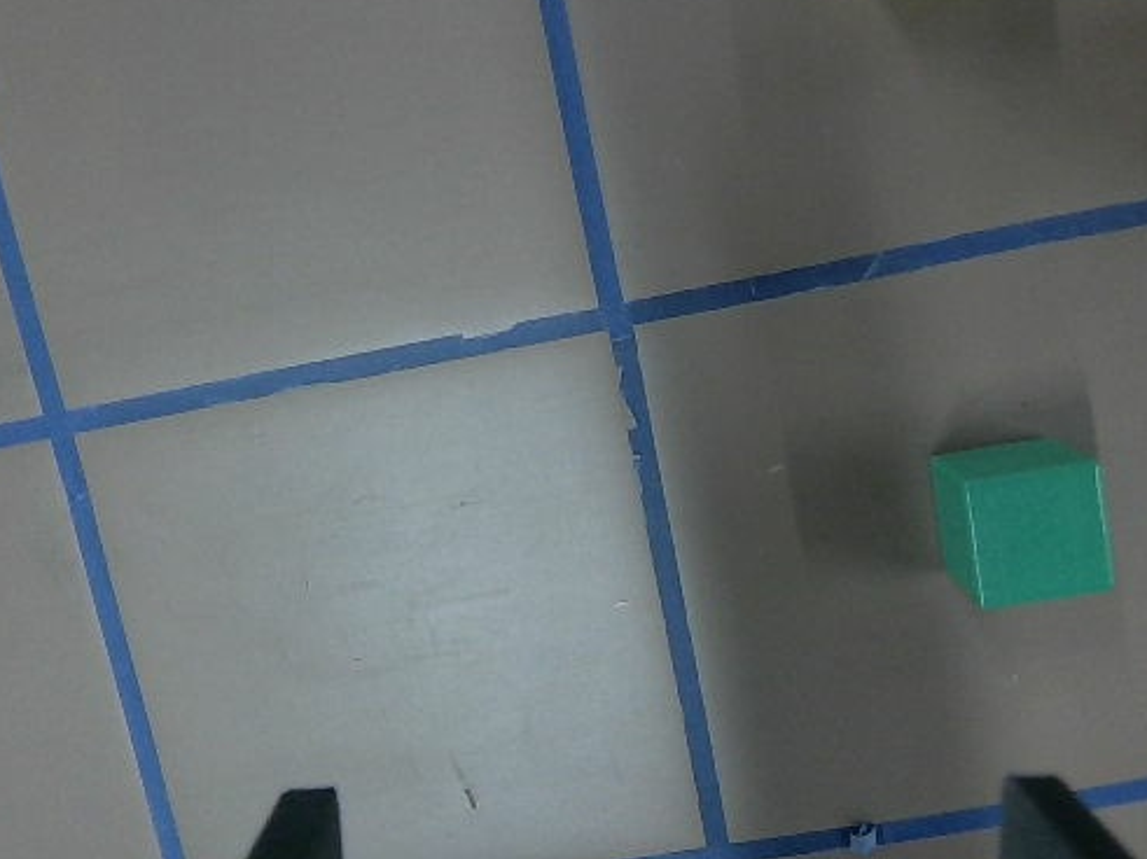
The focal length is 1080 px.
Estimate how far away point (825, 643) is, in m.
0.452
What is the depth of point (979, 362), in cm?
43.0
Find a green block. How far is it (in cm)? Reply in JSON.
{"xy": [1022, 512], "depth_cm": 39.0}
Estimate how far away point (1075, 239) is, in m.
0.420
